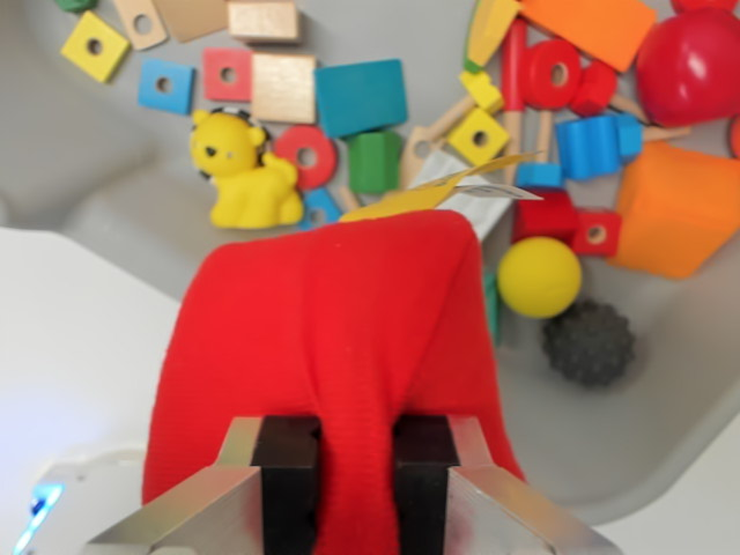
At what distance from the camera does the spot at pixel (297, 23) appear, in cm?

39.3 centimeters

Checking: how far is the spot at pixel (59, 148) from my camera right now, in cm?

39.0 centimeters

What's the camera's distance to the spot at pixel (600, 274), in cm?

48.5 centimeters

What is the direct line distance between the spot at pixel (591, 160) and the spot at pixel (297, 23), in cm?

22.7 centimeters

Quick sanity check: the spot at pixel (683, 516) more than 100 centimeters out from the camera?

No

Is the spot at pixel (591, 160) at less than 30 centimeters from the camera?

No

